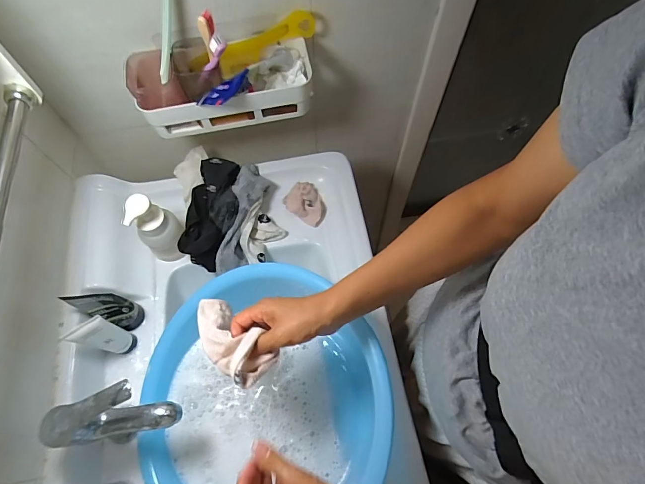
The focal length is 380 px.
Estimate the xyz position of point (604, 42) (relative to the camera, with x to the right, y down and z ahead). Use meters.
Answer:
(0.198, -0.140, 0.279)

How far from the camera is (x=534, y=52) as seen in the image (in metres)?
0.925

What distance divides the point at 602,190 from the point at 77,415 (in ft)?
1.705

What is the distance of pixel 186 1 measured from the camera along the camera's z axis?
516 millimetres

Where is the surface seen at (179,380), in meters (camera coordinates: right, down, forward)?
(-0.225, 0.216, 0.584)

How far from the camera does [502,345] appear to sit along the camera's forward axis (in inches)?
11.35

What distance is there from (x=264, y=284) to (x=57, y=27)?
0.460 meters

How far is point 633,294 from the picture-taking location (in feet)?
0.698

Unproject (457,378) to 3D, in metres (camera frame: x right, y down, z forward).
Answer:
(0.145, 0.148, 0.419)

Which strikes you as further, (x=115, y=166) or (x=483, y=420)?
(x=115, y=166)

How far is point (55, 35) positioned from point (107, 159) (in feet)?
0.822

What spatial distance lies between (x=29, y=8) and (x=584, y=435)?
2.378 feet

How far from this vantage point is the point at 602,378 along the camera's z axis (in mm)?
225

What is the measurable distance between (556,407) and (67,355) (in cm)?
58.4

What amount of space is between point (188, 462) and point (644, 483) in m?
0.527

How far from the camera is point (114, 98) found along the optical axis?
0.622m

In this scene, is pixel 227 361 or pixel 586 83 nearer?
pixel 586 83

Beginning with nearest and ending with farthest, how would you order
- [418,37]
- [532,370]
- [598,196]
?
1. [598,196]
2. [532,370]
3. [418,37]

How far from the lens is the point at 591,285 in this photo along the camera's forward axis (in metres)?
0.231

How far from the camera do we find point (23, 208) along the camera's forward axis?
56.4 cm

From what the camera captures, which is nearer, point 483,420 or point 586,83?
point 586,83

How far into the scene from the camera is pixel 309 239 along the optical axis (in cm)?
68.3

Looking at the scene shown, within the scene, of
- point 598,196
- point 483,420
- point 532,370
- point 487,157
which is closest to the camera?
point 598,196
